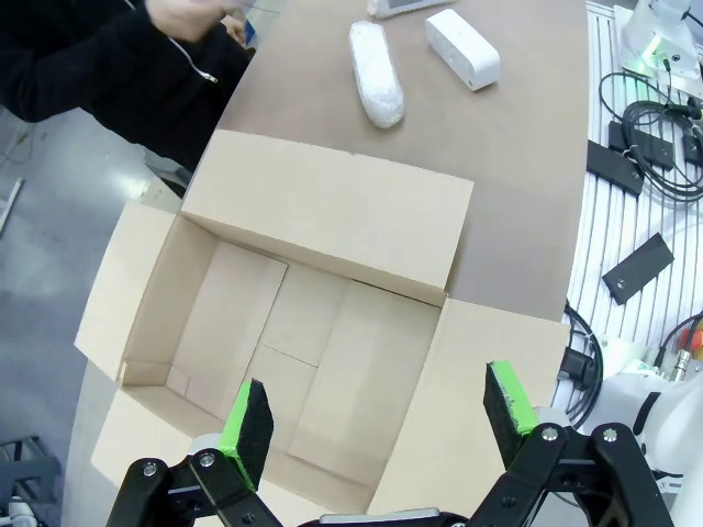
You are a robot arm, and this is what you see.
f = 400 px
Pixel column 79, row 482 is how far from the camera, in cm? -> 148.8
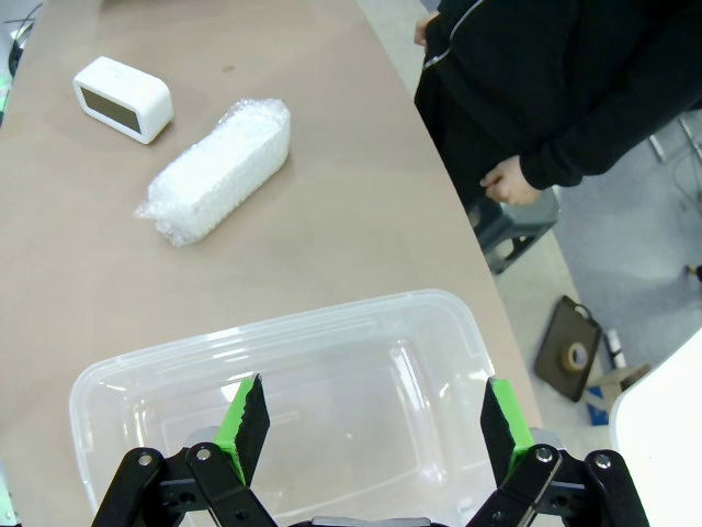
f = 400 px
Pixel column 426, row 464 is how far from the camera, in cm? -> 36.6
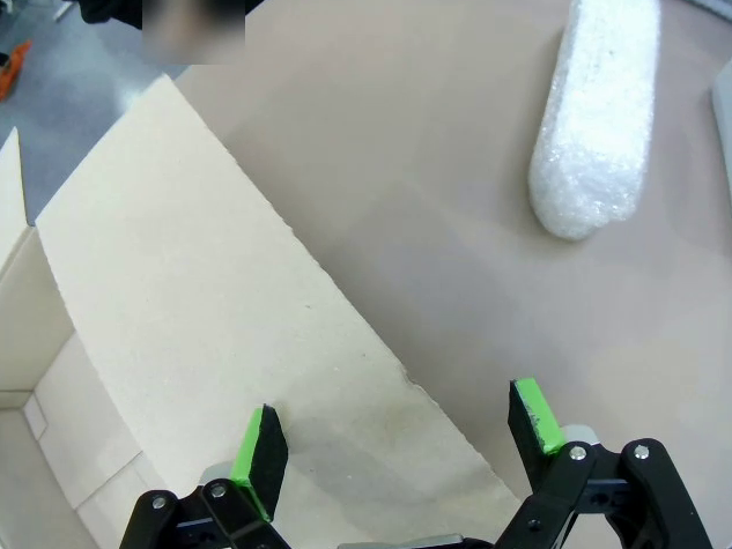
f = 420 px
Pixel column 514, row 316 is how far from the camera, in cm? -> 24.0
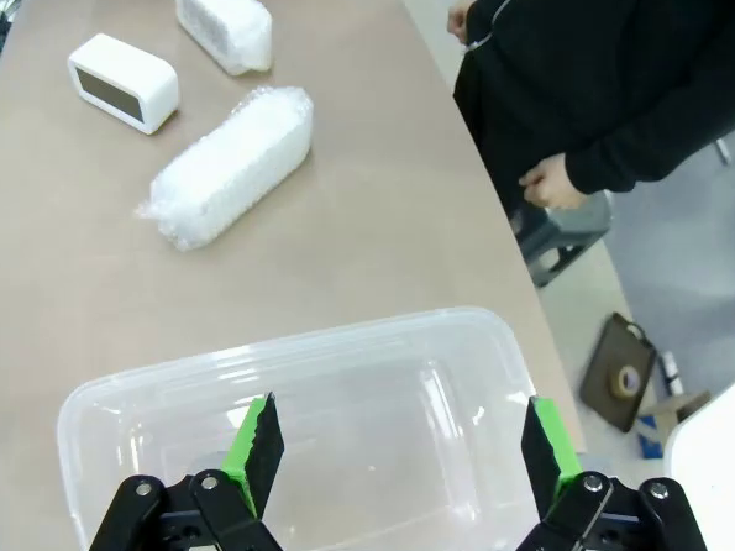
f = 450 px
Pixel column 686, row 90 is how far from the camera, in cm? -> 40.8
